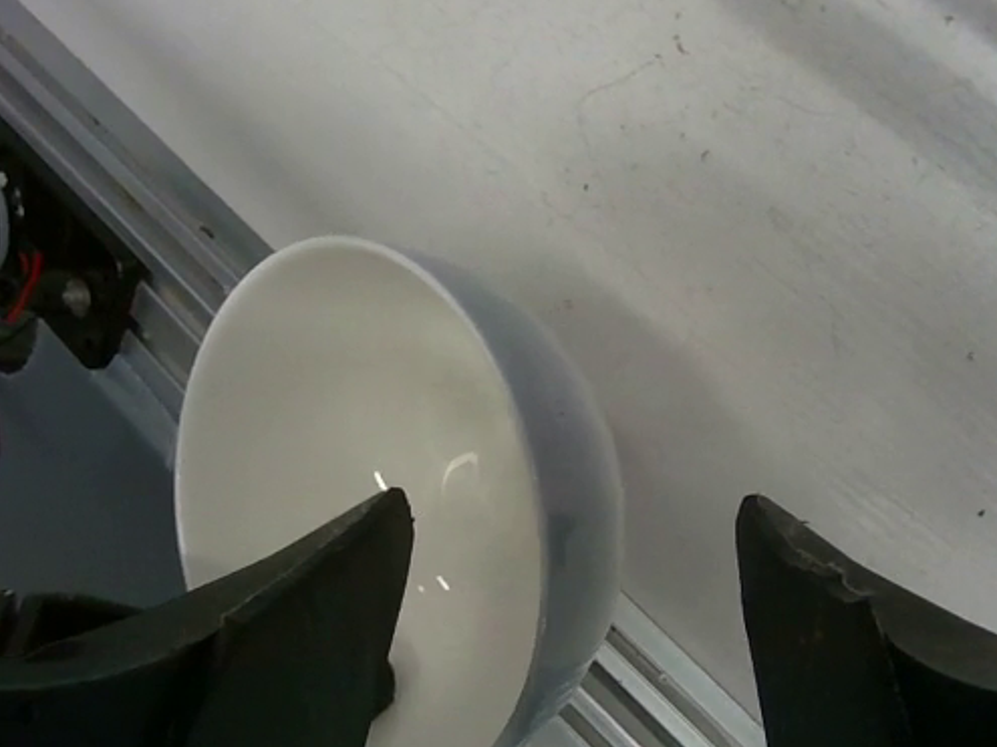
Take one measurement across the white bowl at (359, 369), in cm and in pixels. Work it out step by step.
True size ~ 11.8 cm
Opposite edges: (238, 289), (557, 708)
Apparent size = sqrt((557 - 238)**2 + (708 - 289)**2) = 527 px
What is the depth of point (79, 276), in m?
0.39
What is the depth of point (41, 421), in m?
0.45
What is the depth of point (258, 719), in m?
0.09
